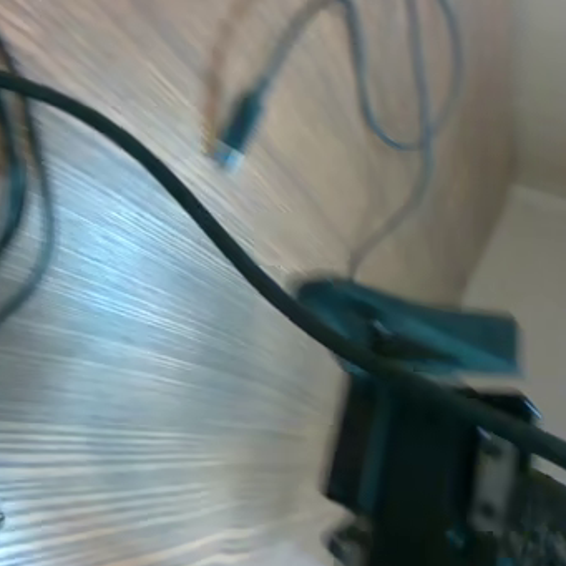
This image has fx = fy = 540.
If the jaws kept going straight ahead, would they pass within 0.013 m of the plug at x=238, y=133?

no

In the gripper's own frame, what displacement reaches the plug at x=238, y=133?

0.009 m left, 0.026 m up and 0.223 m forward

